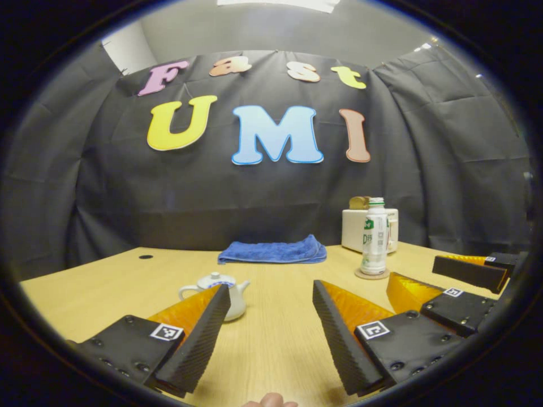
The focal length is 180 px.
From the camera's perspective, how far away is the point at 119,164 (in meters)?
0.654

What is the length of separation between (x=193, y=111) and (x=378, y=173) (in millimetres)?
942

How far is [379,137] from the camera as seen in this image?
29.78 inches

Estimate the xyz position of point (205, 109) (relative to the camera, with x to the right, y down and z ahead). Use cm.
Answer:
(-30.3, -50.0, 70.1)

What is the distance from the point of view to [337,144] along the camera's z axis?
741mm

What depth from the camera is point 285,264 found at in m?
0.544

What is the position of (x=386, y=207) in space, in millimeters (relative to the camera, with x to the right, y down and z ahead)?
(556, 21, 751)

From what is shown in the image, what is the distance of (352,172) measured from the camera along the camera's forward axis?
29.27 inches

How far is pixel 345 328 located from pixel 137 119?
1131 millimetres

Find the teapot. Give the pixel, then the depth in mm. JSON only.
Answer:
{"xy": [236, 304], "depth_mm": 239}

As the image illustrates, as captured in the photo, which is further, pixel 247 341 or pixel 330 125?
pixel 330 125

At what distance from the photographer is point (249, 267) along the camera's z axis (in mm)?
530

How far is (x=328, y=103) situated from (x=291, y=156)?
406 mm

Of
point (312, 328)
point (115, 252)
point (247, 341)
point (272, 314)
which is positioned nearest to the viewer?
point (247, 341)

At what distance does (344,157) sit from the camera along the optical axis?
0.742 metres

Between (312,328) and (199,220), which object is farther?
(199,220)

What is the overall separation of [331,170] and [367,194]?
211mm

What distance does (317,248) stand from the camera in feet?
1.924
